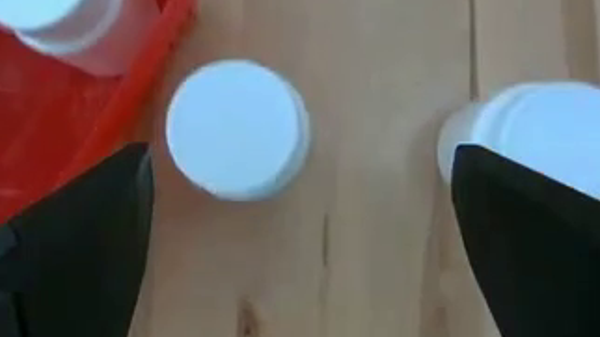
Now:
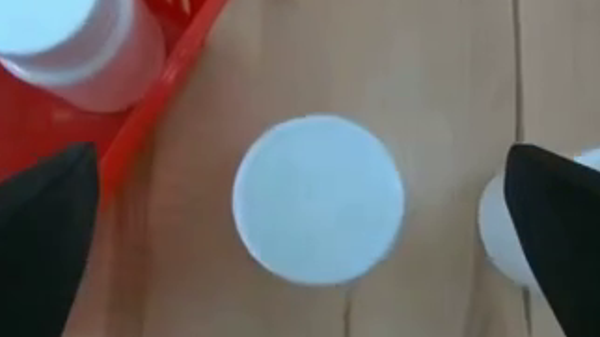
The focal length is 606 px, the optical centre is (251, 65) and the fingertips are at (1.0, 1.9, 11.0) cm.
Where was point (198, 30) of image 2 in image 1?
[180, 2]
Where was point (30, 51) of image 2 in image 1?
[41, 26]
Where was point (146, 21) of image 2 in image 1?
out of view
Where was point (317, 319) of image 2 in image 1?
[300, 243]
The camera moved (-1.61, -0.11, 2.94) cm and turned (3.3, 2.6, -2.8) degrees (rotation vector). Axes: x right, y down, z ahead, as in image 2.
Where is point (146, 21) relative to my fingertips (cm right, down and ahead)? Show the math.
Match in image 1: out of view, so can't triangulate
Estimated depth ~ 17.1 cm
Right of the camera = (x - centre x) * depth / focal length = (146 - 251) * 17.1 / 606 = -3.0 cm
Down from the camera = (y - centre y) * depth / focal length = (21 - 65) * 17.1 / 606 = -1.2 cm
From the fingertips = (right, down, depth) - fingertips = (-3.0, -1.2, 17.1) - (1.0, 1.9, 11.0) = (-4.0, -3.1, 6.1) cm
Is that point where the fingertips would close? no
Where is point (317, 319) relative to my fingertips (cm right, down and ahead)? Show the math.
Match in image 1: (300, 243)
Lens distortion: small
Without the rotation = (300, 243) rotated by (-3.3, -2.6, 2.8) degrees = (263, 283)
Shift in x = 263 - 317 = -54 px
Pixels from centre = 263 - 251 = 12 px
Depth = (focal length * move right - pixels from centre * move ahead) / shift = (606 * (-1.61) - 12 * 2.94) / (-54) = (-975.66 - 35.28) / (-54) = -1010.94 / (-54) = 18.7 cm
Right of the camera = (x - centre x) * depth / focal length = (317 - 251) * 18.7 / 606 = 2.0 cm
Down from the camera = (y - centre y) * depth / focal length = (319 - 65) * 18.7 / 606 = 7.8 cm
From the fingertips = (right, down, depth) - fingertips = (2.0, 7.8, 18.7) - (1.0, 1.9, 11.0) = (1.0, 5.9, 7.7) cm
Is that point where the fingertips would close? no
